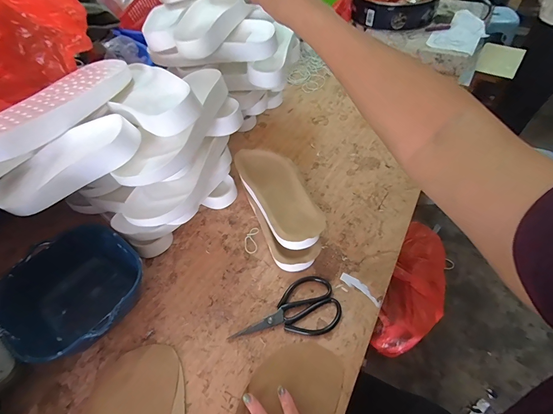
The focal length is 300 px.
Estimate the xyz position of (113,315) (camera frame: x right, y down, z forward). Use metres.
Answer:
(-0.219, 0.146, 0.391)

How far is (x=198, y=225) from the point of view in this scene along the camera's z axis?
0.57 m

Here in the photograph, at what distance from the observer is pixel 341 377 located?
40.1 centimetres

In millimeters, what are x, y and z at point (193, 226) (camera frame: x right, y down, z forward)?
(-160, 39, 572)

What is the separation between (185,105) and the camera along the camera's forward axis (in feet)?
1.26

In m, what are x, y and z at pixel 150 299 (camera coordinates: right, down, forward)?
(-0.208, 0.152, 0.483)

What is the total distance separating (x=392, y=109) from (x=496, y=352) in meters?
1.14

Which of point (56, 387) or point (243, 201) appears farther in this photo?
point (243, 201)

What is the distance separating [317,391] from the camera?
391 mm

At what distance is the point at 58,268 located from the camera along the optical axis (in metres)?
0.48

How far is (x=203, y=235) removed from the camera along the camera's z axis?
559 millimetres

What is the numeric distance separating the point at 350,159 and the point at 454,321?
833 millimetres

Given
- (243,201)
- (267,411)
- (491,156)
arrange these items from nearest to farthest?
1. (491,156)
2. (267,411)
3. (243,201)

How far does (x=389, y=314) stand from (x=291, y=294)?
62.6 centimetres

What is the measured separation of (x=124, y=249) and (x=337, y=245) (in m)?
0.36

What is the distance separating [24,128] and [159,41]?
271 millimetres

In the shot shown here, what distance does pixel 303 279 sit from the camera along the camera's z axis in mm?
489

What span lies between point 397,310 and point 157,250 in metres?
0.79

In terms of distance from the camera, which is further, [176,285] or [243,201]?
[243,201]

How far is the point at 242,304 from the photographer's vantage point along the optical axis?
47.4 cm

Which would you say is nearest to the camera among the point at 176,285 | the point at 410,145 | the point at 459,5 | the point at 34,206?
the point at 410,145

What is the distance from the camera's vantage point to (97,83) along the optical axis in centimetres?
43.6
